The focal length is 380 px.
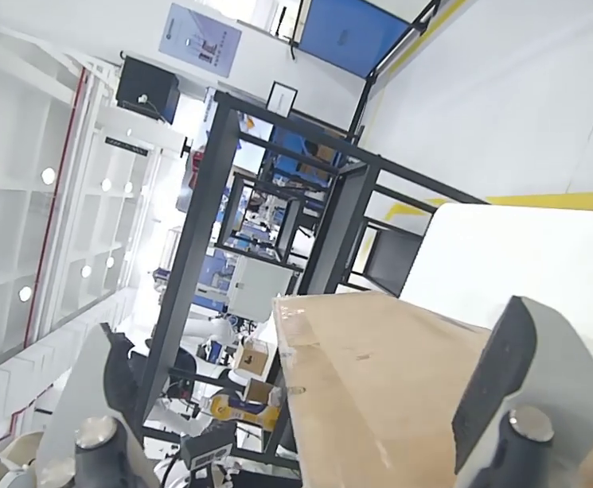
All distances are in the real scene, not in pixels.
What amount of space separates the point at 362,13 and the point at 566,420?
426.3 cm

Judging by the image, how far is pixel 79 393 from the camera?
0.089 m

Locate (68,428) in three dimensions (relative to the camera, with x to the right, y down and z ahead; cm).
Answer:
(-4.9, 4.0, 8.2)

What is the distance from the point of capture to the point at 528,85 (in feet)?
5.532

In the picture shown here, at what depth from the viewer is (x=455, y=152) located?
6.970 feet

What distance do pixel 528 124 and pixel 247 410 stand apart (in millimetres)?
1589

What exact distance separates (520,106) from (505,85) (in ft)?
0.841

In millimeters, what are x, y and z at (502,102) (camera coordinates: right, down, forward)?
(996, -685, 1852)

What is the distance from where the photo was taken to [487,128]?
190.4cm

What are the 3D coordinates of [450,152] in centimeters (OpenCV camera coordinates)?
(86.8, -51.2, 219.5)

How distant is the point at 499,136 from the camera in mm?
1773

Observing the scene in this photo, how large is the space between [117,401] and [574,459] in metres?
0.100

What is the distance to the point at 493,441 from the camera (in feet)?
0.218

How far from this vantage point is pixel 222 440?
0.495 m

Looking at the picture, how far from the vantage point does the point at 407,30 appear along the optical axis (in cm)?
372.9

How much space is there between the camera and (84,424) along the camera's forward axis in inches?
3.09
